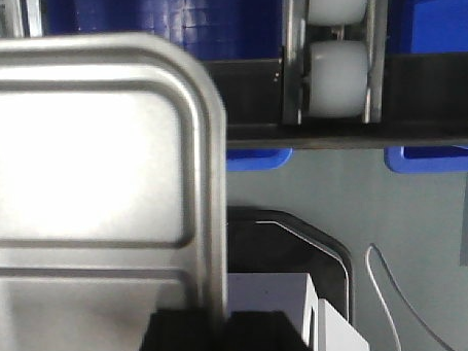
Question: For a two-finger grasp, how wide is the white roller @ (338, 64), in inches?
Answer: 0.9

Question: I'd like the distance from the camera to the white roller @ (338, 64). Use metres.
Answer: 0.199

